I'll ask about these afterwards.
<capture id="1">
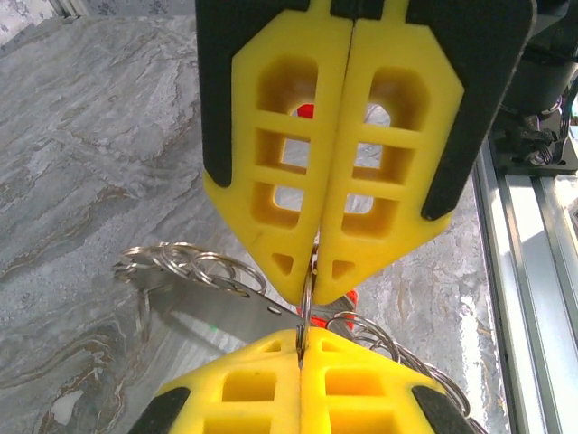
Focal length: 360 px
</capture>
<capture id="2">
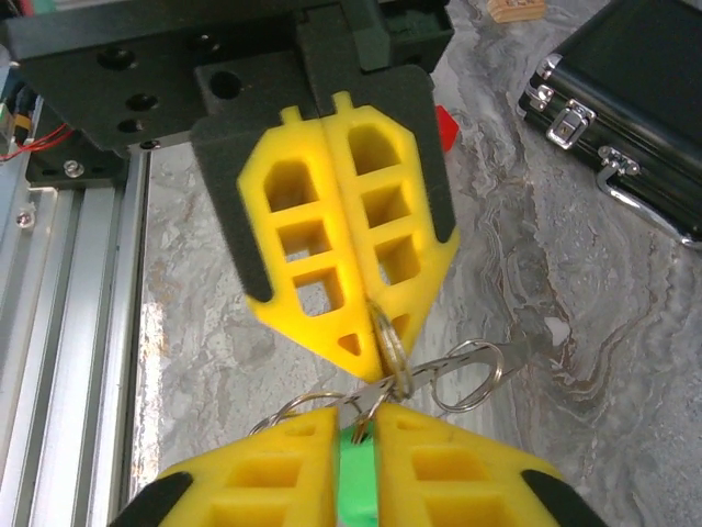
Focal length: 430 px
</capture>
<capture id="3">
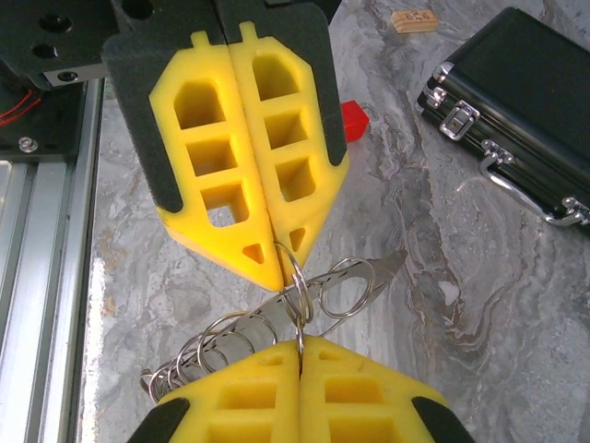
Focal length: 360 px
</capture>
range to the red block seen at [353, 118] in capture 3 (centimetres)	35.4
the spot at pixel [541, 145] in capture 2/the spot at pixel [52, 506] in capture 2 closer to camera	spot at pixel [52, 506] in capture 2
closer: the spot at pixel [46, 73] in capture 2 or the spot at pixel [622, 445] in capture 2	spot at pixel [46, 73] in capture 2
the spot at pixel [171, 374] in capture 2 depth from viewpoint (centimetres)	27.2
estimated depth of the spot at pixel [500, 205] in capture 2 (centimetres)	36.1
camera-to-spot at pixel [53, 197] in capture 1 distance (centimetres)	36.9
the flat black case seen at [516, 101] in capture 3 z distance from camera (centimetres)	35.2
